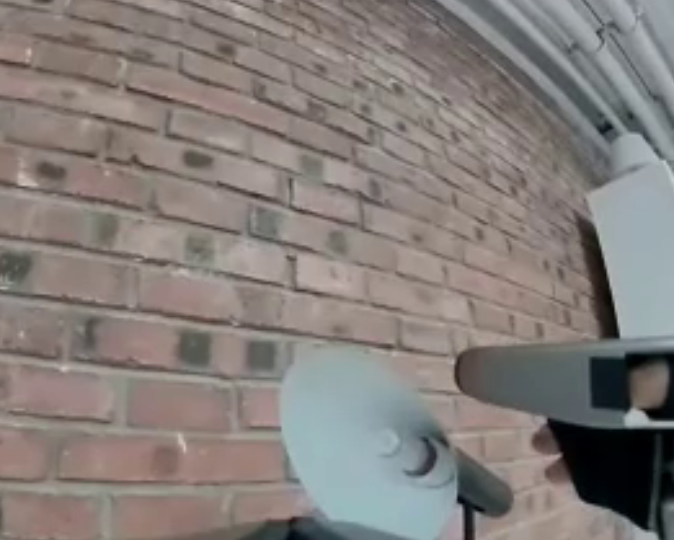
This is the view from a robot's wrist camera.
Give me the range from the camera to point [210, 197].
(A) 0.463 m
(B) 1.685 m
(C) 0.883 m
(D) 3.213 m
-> A
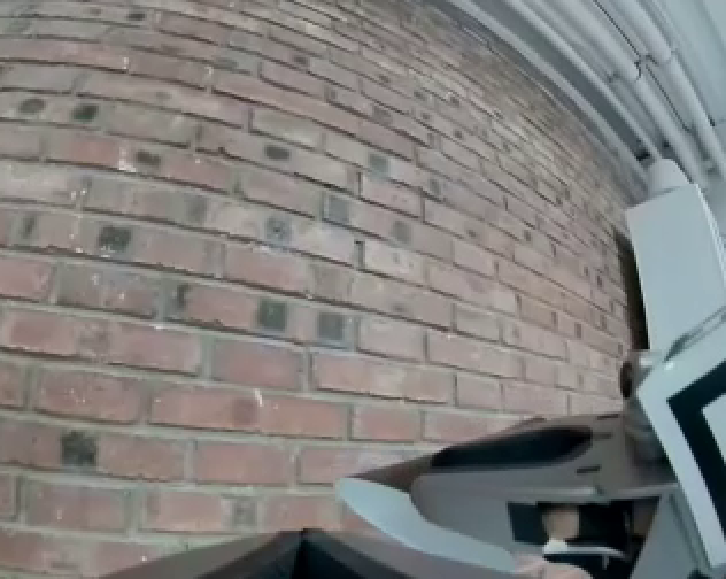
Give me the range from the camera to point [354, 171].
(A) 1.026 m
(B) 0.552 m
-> B
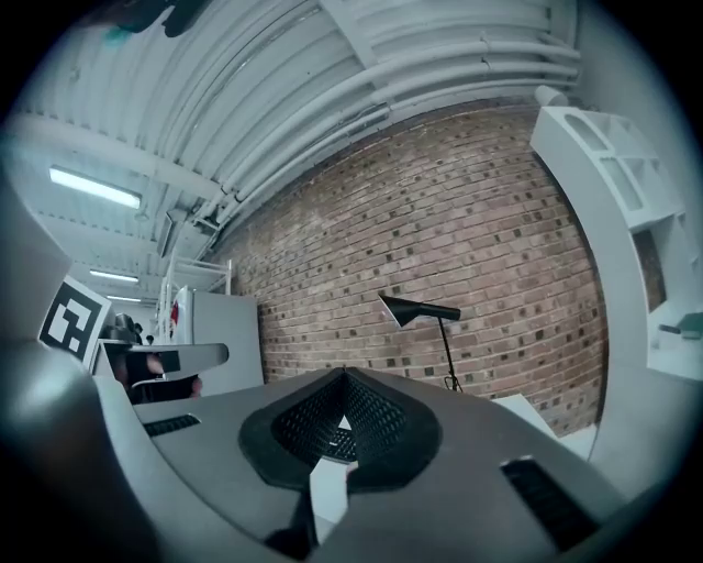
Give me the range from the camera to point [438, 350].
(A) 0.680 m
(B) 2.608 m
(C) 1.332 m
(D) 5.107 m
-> A
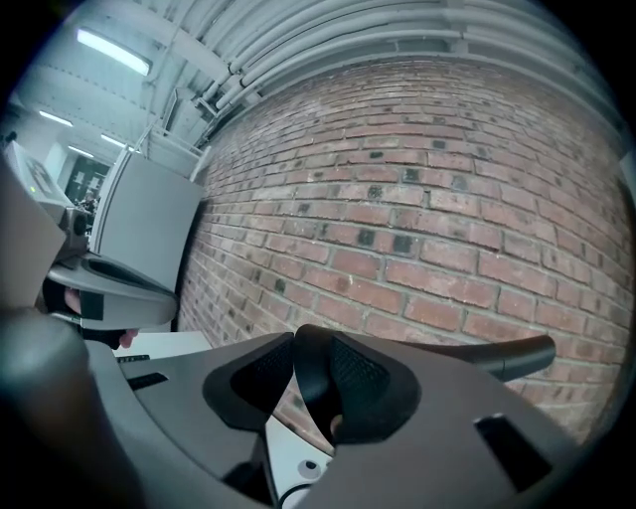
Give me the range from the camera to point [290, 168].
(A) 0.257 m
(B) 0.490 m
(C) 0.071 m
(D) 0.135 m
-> B
